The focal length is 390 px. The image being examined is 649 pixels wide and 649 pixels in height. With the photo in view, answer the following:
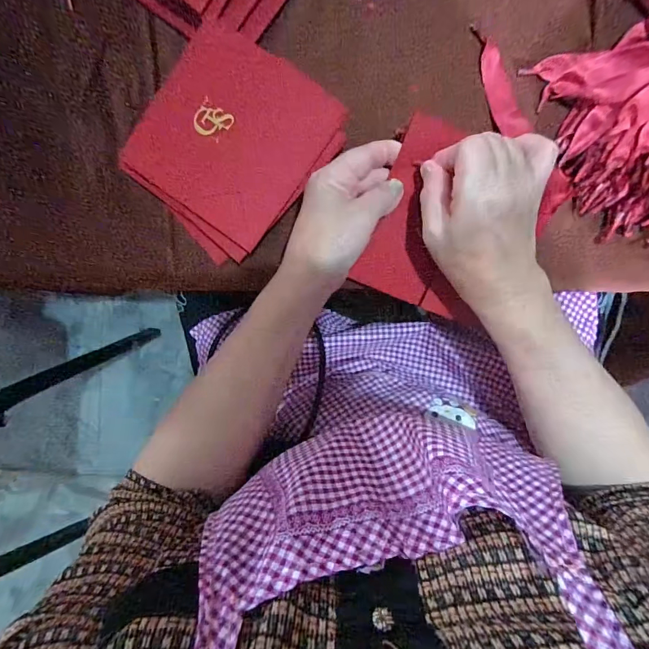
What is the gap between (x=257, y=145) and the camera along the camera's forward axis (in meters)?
0.33

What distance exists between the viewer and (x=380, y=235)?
0.34 m

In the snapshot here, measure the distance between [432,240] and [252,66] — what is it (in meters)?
0.21

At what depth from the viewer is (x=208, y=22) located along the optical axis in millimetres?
320

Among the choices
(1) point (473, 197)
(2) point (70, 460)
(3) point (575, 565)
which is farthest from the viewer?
(2) point (70, 460)

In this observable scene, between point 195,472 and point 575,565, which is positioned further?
point 195,472

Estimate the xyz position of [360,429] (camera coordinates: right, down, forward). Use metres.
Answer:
(0.027, 0.077, 0.288)

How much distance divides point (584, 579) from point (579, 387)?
0.468 ft

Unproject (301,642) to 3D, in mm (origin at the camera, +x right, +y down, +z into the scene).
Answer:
(-10, 138, 169)

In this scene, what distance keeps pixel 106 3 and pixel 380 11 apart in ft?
0.81

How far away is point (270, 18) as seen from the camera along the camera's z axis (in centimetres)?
33.3

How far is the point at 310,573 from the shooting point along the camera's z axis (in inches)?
7.30

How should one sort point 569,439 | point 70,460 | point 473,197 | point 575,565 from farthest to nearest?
1. point 70,460
2. point 569,439
3. point 473,197
4. point 575,565

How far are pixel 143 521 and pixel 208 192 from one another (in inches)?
9.99

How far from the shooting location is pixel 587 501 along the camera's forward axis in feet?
0.95

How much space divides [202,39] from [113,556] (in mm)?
383

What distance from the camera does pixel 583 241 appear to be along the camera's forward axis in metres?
0.35

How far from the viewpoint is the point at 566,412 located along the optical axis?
28.3 cm

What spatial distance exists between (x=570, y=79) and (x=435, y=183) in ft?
0.53

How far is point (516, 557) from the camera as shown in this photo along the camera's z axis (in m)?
0.20

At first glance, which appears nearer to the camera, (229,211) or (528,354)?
(528,354)

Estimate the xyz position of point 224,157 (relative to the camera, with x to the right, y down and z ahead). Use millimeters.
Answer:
(-84, -139, 326)

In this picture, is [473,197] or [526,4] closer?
[473,197]
